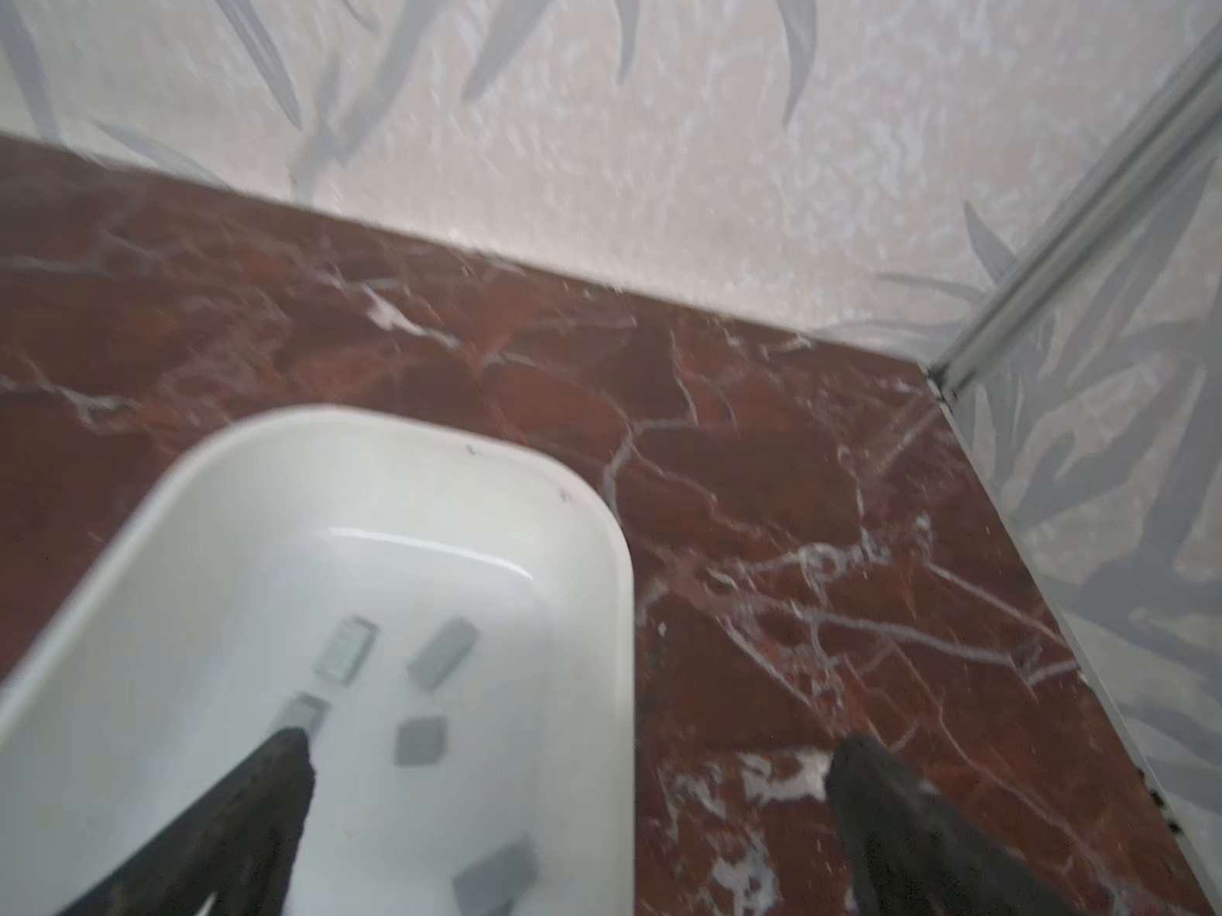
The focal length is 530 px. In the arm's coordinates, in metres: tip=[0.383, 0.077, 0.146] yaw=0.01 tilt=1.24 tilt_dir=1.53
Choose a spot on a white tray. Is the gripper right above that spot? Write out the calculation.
White tray: at (327, 514)
Where the gripper would land: (510, 869)
Gap right in the picture ~ -0.091 m
Gap up in the picture ~ 0.118 m
Picture right, in the arm's axes = (cos(yaw), sin(yaw)) = (cos(0.01), sin(0.01)) = (1.000, 0.010)
Picture up, in the arm's axes = (-sin(yaw), cos(yaw)) = (-0.010, 1.000)
Move = gap right * picture right + gap up * picture up = -0.091 * (1.000, 0.010) + 0.118 * (-0.010, 1.000) = (-0.092, 0.117) m
Target = tip + move = (0.383, 0.077) + (-0.092, 0.117) = (0.291, 0.194) m
Length of the move = sqrt((-0.092)**2 + 0.117**2) = 0.149 m
Lined up (within 0.02 m)? 0.149 >= 0.02, so no
